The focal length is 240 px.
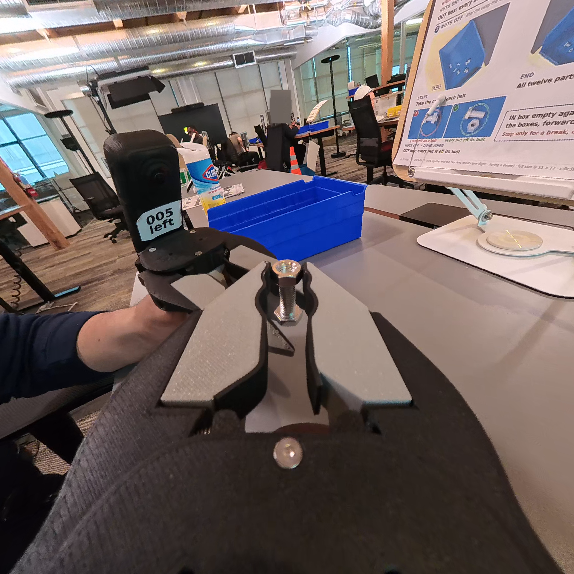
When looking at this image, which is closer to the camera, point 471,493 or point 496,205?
point 471,493

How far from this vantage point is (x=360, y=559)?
3.7 centimetres

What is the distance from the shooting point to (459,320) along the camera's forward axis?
27.6cm

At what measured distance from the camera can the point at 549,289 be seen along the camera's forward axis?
0.923 ft

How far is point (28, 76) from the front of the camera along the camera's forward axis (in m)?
4.09

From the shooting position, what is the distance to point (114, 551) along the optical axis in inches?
1.49

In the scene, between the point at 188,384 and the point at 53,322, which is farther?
the point at 53,322

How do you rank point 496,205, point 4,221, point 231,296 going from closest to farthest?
point 231,296, point 496,205, point 4,221

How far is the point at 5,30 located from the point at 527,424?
17.775 ft

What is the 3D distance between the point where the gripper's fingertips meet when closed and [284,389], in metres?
0.16

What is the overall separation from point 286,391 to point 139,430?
0.21 meters

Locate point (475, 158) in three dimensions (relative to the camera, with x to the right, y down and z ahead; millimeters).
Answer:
(225, -153, 286)

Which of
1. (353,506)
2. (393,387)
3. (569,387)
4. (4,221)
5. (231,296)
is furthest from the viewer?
(4,221)

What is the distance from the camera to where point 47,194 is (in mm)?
4837

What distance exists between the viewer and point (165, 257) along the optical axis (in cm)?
19.7

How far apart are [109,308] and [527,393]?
255.6 cm

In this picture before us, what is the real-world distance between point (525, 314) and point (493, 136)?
0.20 m

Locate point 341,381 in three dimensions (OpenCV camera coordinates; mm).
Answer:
(15, 27, 68)

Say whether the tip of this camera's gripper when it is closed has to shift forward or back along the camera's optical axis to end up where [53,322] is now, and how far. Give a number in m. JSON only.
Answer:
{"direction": "forward", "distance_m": 0.172}

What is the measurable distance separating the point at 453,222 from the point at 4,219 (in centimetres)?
299.0

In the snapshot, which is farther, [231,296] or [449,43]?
[449,43]

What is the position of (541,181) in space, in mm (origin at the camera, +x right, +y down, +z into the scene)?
(239, -100, 227)

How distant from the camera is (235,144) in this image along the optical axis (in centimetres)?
448.3

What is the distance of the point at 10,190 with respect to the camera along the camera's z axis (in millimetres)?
3535

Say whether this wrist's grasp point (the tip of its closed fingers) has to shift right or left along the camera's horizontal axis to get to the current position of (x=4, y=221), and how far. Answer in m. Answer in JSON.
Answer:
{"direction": "left", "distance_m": 2.272}

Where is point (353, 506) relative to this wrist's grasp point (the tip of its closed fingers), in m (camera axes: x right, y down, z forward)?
(0.012, 0.053, -0.110)

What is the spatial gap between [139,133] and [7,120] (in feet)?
25.30
